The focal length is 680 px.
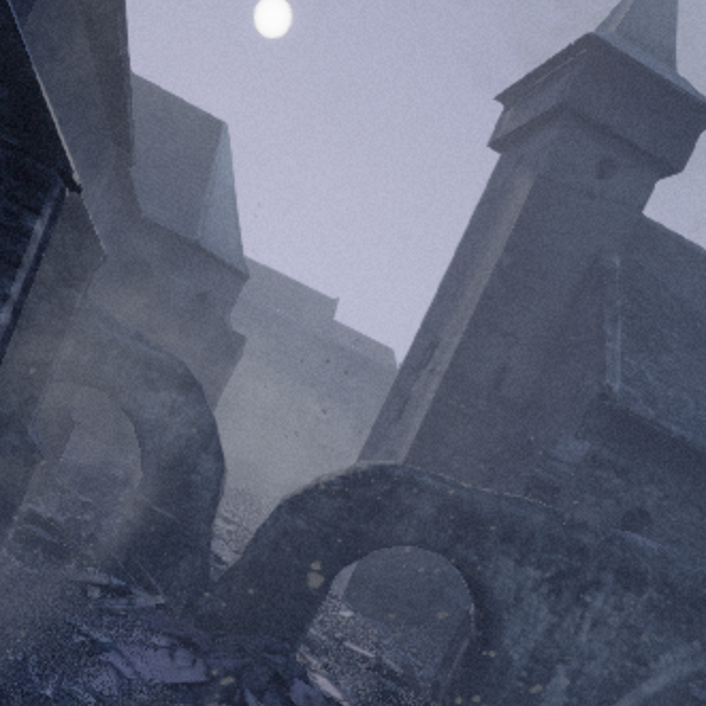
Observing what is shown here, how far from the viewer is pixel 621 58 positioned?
61.3 ft

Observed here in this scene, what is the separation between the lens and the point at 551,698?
11.6 meters

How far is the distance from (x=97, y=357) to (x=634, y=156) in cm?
1489

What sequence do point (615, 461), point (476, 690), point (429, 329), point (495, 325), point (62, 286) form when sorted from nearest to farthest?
point (62, 286) → point (476, 690) → point (615, 461) → point (495, 325) → point (429, 329)

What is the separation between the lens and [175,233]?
21381mm

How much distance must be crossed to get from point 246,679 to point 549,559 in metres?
5.46

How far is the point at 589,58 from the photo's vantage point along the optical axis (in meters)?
18.8

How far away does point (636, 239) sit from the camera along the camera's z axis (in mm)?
20520

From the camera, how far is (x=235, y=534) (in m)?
17.9

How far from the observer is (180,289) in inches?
848

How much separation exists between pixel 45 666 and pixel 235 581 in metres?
3.81

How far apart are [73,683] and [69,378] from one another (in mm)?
5566

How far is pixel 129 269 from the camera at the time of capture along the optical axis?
21621mm

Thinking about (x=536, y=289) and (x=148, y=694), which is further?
(x=536, y=289)

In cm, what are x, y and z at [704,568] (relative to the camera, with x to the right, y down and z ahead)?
(591, 376, 1237)

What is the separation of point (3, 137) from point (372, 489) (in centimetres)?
801

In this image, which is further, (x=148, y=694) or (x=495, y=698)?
(x=495, y=698)

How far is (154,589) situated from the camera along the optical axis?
36.0 feet

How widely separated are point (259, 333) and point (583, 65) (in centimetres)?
2589

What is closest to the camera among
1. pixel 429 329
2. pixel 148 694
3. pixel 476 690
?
pixel 148 694

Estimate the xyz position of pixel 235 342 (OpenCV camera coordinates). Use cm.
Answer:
(-419, -29, 2354)

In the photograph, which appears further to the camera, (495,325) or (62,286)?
(495,325)

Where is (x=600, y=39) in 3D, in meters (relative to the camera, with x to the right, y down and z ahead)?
(5.78, -7.45, 18.38)
